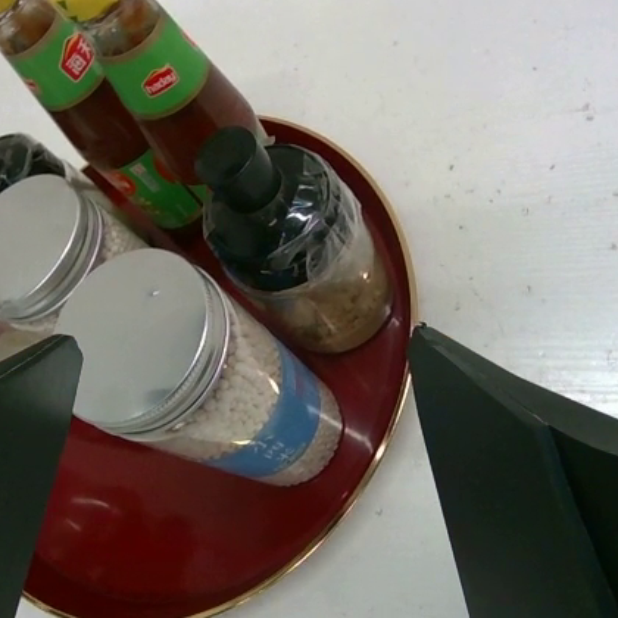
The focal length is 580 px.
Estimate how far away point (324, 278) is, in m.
0.24
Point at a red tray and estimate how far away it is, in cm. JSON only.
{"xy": [149, 536], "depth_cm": 30.2}
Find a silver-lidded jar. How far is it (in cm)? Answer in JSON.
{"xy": [189, 378], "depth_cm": 16.1}
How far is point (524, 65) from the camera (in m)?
0.34
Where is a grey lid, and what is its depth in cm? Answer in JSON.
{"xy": [146, 317], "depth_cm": 17.4}
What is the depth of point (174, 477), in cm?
31.1
